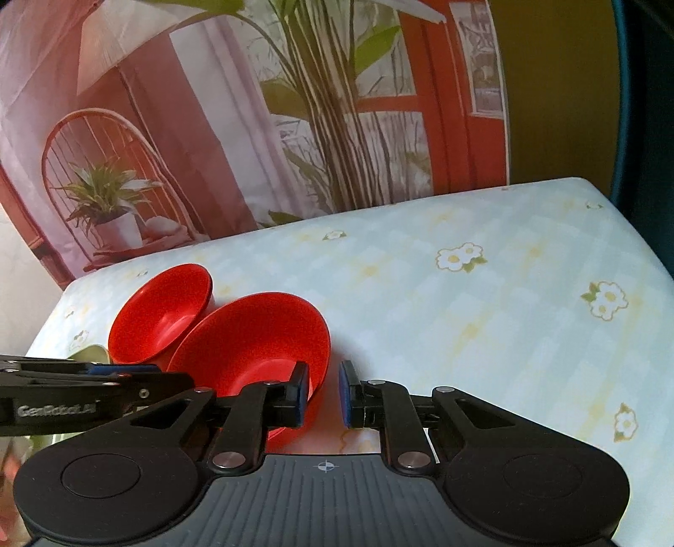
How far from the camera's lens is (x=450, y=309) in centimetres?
22.4

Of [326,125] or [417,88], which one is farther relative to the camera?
[326,125]

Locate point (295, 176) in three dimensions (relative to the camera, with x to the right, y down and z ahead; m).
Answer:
(-0.048, -0.169, 0.434)

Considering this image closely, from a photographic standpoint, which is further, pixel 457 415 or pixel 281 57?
pixel 281 57

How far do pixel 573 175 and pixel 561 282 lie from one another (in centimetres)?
25.9

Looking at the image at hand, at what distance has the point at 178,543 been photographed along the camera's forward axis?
3.2 centimetres

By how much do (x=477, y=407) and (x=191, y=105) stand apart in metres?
0.480

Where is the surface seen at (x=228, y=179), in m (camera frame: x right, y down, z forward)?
(-0.157, -0.179, 0.455)

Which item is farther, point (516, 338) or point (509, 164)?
point (509, 164)

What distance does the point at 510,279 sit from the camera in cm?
22.6

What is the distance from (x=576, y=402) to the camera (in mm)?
141

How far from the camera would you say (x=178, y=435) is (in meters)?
0.060

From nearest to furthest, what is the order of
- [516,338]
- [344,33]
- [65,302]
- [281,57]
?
[516,338] < [344,33] < [281,57] < [65,302]

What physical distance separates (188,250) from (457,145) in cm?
41.6

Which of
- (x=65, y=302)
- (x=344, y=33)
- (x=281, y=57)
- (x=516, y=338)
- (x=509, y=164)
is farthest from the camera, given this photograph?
(x=65, y=302)

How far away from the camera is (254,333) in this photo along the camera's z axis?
0.694 feet

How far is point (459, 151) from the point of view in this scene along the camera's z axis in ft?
1.144

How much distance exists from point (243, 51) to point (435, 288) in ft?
1.198

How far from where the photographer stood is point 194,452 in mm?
62

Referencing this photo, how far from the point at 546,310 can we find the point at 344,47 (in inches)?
13.62

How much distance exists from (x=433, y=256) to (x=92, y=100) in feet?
1.935

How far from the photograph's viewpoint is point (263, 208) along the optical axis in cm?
48.7

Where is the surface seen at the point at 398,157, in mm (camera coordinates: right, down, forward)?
(90, -174, 371)
